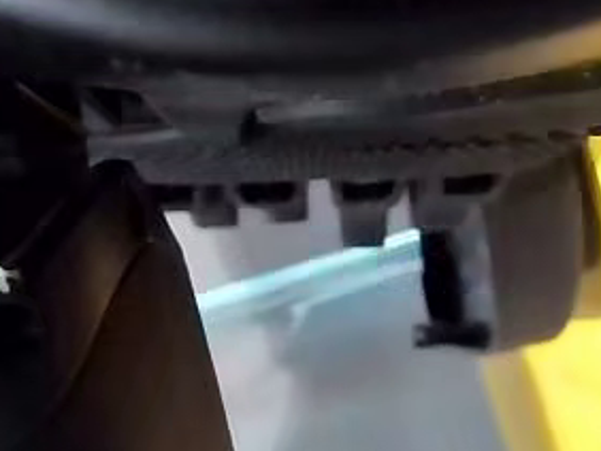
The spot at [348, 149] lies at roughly 8.1 centimetres from the camera.
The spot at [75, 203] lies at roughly 6.6 centimetres from the camera.
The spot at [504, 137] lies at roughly 8.0 centimetres from the camera.
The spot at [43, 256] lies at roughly 5.9 centimetres from the camera.
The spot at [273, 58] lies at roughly 5.8 centimetres from the camera.
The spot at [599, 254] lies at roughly 20.4 centimetres from the camera.
